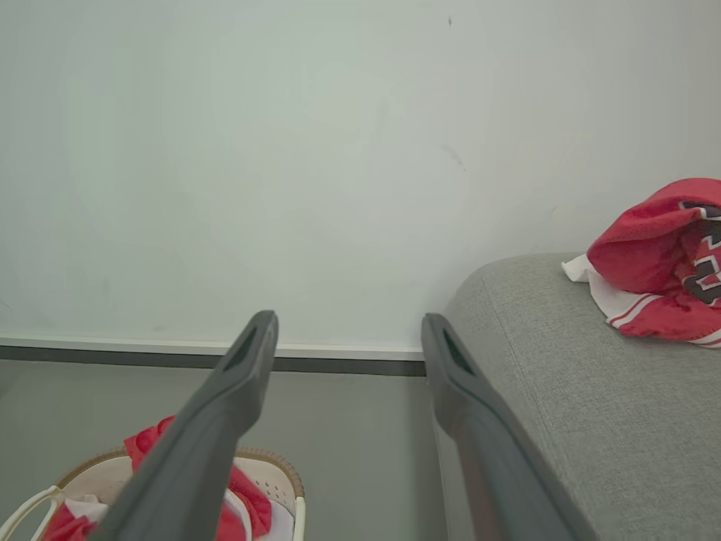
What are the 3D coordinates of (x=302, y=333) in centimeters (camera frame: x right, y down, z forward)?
(-12.0, 12.5, 72.5)

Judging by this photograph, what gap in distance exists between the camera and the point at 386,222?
606mm

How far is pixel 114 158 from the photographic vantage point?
0.579 metres

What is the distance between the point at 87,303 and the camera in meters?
0.718

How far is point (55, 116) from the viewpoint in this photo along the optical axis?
55.2 cm

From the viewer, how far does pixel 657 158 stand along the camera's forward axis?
1.749 feet

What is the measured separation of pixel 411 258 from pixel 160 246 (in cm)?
44.7

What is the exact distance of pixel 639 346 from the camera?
28.6cm

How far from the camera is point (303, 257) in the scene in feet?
2.113

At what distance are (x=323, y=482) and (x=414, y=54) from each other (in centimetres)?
63.3

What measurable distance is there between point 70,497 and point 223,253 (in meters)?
0.407

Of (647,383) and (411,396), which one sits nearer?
(647,383)

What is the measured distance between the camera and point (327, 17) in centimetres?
48.3

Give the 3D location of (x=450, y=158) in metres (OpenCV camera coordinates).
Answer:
(0.130, -0.164, 0.555)

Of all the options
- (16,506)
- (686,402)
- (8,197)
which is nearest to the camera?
(686,402)

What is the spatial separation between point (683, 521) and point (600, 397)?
3.53 inches

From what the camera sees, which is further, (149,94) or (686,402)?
(149,94)

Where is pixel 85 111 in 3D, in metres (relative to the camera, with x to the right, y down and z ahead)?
(-0.417, -0.241, 0.548)

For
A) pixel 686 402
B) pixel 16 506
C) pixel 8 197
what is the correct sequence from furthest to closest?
pixel 8 197 → pixel 16 506 → pixel 686 402

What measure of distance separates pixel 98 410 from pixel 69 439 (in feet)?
0.233

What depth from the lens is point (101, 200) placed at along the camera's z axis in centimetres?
61.4

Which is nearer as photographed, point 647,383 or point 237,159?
point 647,383

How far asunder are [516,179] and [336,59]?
0.309 m
